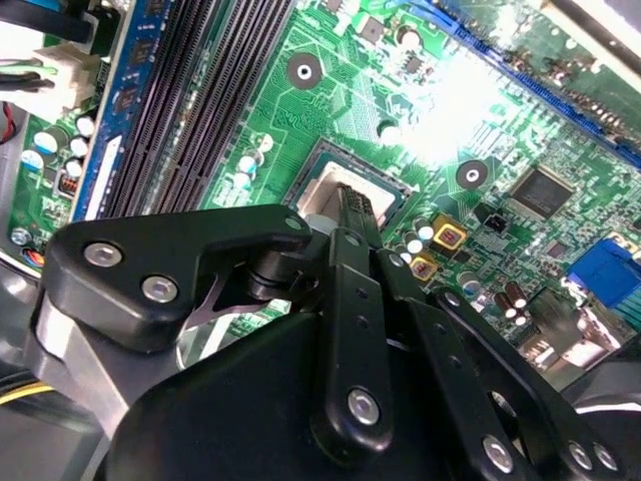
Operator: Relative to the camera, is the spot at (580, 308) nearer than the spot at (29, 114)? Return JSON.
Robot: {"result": false}
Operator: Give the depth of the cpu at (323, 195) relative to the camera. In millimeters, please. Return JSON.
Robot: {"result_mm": 156}
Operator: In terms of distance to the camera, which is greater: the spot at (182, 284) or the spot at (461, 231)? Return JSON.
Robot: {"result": "spot at (461, 231)"}
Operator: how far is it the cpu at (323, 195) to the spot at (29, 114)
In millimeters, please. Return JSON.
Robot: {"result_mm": 115}
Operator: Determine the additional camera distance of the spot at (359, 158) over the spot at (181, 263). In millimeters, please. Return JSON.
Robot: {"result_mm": 73}
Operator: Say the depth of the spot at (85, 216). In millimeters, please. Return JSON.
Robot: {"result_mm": 138}
